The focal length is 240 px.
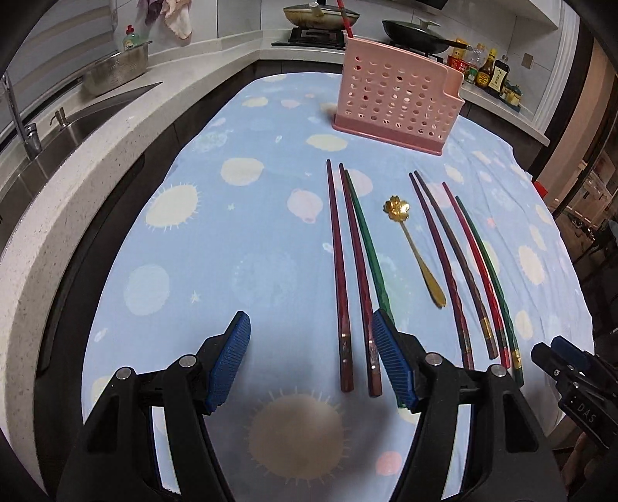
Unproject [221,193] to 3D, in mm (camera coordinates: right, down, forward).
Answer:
(-90, -58, 227)

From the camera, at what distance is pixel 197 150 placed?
269mm

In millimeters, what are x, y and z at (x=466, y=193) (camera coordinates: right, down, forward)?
(217, -79, 271)

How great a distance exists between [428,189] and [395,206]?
0.077 meters

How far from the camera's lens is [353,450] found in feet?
0.365

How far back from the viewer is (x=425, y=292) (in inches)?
7.18

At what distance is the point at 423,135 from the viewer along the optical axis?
30.3 cm

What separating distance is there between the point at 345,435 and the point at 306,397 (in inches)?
1.47

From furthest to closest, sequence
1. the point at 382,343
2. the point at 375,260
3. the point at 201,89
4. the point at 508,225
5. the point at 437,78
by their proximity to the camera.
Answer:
the point at 201,89
the point at 508,225
the point at 437,78
the point at 375,260
the point at 382,343

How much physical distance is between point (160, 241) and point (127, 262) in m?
0.040

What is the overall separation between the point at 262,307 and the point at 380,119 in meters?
0.298

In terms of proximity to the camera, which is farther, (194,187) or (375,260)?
(194,187)

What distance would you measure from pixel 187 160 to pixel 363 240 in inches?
9.21

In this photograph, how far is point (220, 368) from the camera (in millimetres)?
77

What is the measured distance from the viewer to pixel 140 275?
6.66 inches

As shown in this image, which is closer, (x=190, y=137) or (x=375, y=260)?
(x=375, y=260)

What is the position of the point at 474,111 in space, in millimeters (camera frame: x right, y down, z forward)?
(643, -542, 641)

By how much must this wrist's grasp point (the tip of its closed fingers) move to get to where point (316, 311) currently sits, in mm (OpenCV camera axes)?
(5, 9, 37)

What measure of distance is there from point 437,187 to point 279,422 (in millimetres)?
302

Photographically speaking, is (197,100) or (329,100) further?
(329,100)

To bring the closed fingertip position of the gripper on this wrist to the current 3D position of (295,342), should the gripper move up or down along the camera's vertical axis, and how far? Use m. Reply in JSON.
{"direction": "down", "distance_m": 0.028}

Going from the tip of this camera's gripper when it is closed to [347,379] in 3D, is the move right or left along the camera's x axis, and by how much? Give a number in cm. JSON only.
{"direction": "right", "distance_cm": 2.5}

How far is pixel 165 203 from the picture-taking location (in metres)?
0.217

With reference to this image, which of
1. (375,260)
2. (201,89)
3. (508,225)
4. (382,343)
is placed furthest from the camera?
(201,89)

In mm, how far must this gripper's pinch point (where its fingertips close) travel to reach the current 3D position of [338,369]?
51

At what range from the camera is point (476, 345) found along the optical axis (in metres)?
0.155

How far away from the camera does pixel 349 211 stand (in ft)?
0.736
